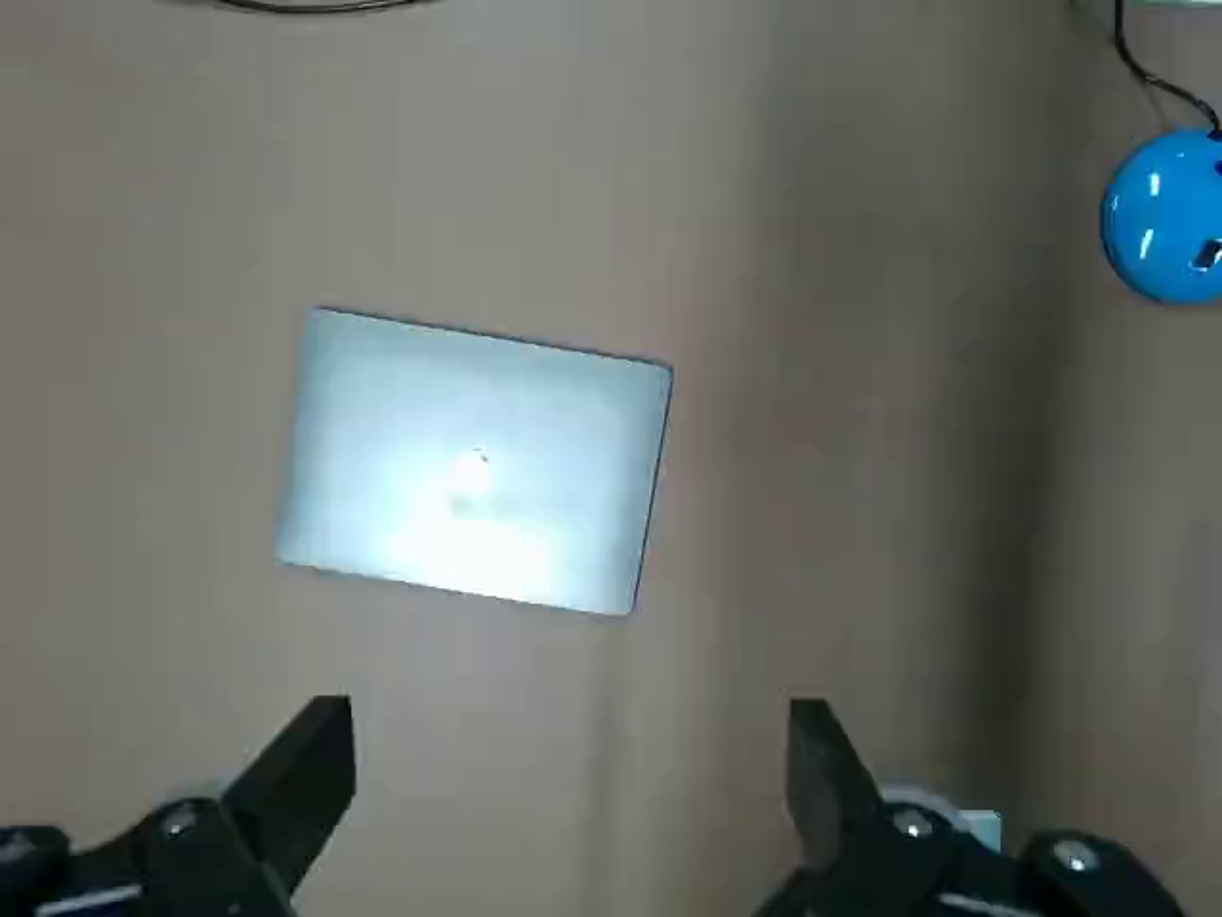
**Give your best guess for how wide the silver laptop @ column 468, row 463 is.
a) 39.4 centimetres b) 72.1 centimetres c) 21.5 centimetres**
c)

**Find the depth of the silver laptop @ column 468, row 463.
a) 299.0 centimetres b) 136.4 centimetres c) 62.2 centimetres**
c)

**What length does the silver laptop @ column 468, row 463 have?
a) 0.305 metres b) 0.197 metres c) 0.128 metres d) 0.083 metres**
a)

